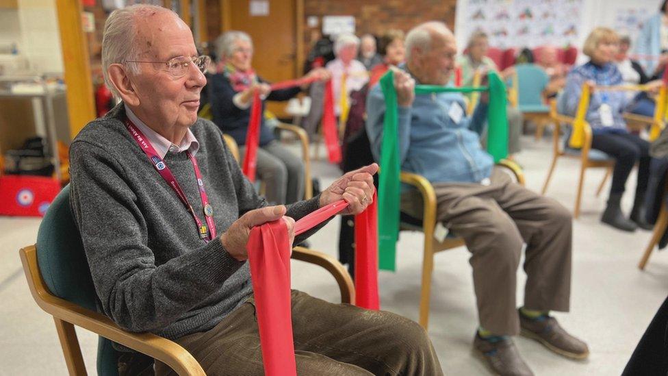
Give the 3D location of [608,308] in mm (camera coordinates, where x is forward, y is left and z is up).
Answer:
(2400, -1326, -583)

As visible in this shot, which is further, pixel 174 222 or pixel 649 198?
pixel 649 198

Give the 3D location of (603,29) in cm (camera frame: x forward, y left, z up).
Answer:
(352, -191, 112)

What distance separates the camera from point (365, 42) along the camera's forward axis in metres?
5.98

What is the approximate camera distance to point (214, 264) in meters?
0.93

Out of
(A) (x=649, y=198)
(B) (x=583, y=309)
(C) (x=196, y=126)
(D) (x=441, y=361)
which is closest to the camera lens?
(C) (x=196, y=126)

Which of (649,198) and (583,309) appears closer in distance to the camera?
(583,309)

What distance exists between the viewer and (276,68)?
25.3 feet

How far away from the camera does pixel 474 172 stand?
7.10ft

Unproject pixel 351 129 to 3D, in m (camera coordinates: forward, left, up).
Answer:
(2.95, -0.10, 0.35)

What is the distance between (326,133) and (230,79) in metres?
0.78

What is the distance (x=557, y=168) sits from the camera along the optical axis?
202 inches

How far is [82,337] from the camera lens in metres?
2.08

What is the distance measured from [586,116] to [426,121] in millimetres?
1994

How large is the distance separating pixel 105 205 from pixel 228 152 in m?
0.46

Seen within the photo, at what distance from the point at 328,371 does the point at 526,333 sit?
139cm

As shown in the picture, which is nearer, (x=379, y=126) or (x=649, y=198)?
(x=379, y=126)

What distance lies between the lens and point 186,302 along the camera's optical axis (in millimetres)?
942

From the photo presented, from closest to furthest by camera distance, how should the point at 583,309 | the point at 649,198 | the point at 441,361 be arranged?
the point at 441,361, the point at 583,309, the point at 649,198

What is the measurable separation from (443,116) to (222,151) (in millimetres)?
1176

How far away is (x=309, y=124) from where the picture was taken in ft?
16.3

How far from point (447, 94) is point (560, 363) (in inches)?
48.4

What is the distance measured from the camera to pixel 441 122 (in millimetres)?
2203
